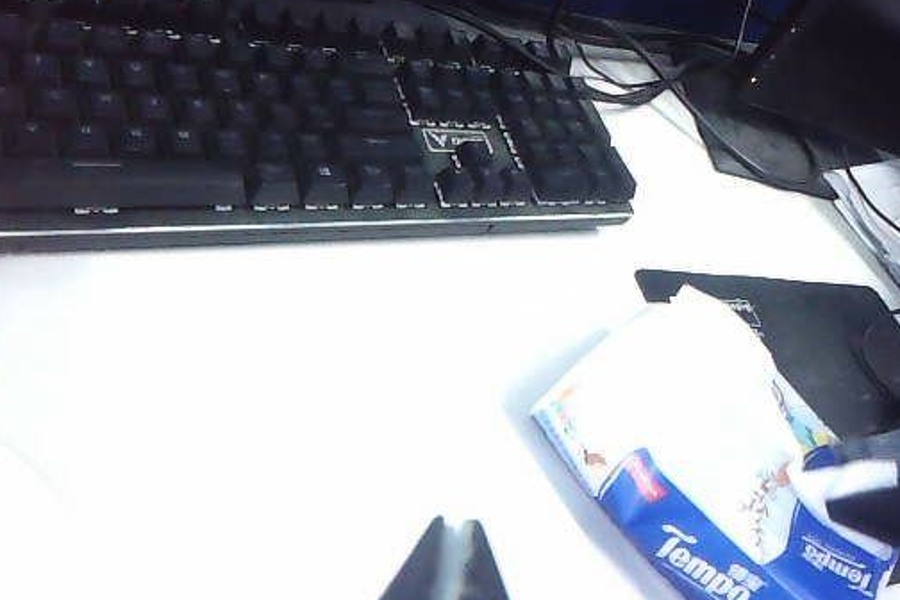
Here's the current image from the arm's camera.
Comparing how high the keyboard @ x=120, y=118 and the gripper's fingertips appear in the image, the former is higher.
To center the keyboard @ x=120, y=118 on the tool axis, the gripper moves 6.8 inches to the left and 2.3 inches down.
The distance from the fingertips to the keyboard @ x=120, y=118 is 12.4 inches.
